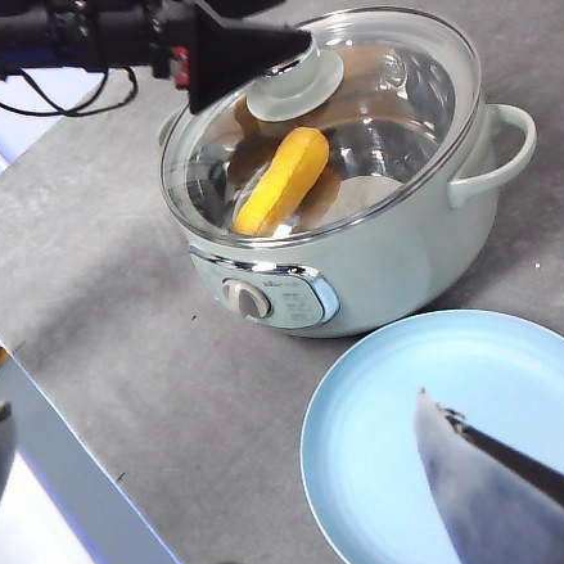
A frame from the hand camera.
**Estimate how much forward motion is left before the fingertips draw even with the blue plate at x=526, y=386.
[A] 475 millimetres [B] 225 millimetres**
[B]

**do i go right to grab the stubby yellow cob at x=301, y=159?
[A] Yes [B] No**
[A]

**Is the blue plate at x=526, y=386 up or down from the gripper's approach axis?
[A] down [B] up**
[A]

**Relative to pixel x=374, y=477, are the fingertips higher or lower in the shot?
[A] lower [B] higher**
[B]

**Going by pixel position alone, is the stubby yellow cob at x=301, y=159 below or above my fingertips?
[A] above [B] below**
[A]

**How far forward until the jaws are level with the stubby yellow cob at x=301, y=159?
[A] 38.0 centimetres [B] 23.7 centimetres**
[A]

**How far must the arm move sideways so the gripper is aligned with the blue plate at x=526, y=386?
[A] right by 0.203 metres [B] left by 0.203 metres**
[A]

